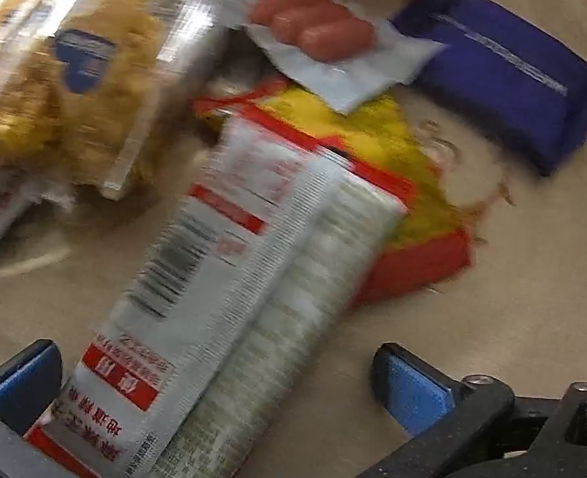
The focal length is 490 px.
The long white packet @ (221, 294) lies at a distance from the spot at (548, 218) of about 12.8 cm.
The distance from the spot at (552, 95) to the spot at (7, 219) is 21.8 cm.
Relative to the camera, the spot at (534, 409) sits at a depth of 8.4 cm.
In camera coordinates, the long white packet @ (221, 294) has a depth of 13.2 cm.
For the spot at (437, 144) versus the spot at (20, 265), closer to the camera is the spot at (20, 265).
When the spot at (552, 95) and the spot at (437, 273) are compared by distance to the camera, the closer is the spot at (437, 273).
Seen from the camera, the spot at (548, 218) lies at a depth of 17.4 cm.
